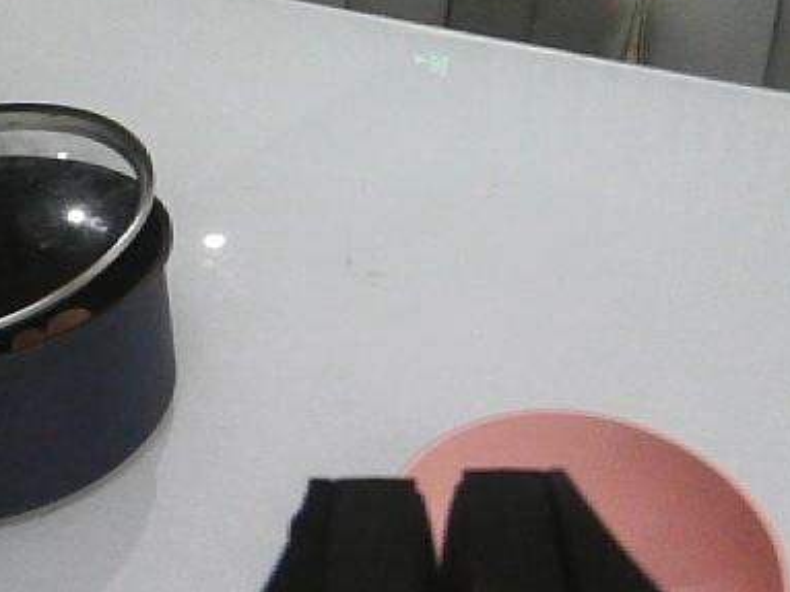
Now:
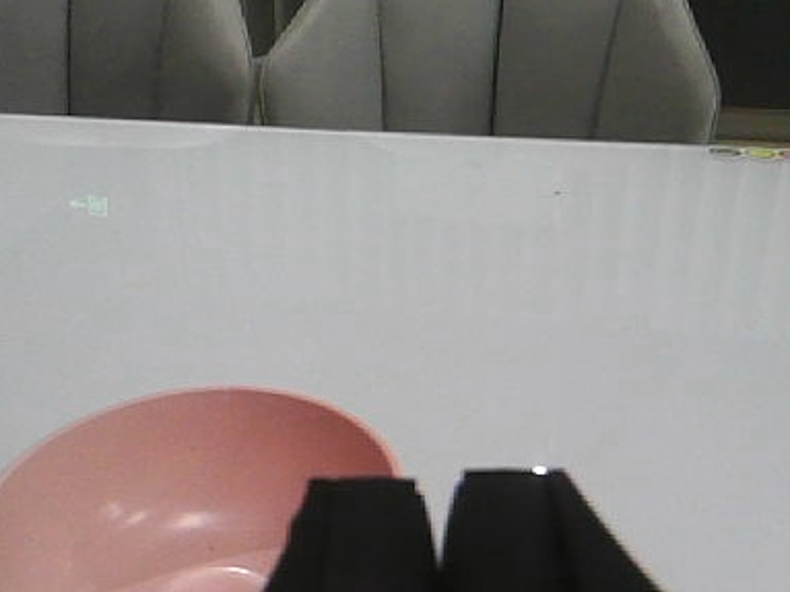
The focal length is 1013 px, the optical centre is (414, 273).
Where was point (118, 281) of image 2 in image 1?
[491, 234]
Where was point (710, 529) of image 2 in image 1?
out of view
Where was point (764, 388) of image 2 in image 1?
out of view
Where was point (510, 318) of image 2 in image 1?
out of view
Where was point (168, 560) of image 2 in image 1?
hidden
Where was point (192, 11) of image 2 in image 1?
out of view
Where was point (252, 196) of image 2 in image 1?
[628, 154]
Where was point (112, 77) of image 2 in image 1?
out of view
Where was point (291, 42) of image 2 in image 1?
out of view
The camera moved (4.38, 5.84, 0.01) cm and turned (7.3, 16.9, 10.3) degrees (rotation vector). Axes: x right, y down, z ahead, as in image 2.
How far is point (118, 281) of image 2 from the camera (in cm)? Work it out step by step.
Match in image 1: (491, 234)
Lens distortion: small
Corrected for the turn = (491, 234) rotated by (-7.3, -16.9, -10.3) degrees = (193, 378)
Shift in y = 378 - 281 = 97 px
Pixels from centre = 378 - 273 = 105 px
Depth = (focal length * move down - pixels from centre * move ahead) / shift = (1013 * 5.84 - 105 * 0.01) / 97 = (5915.92 - 1.05) / 97 = 5914.87 / 97 = 61.0 cm
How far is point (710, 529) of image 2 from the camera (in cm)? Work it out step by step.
Match in image 1: out of view, so can't triangulate
Depth ~ 40.8 cm
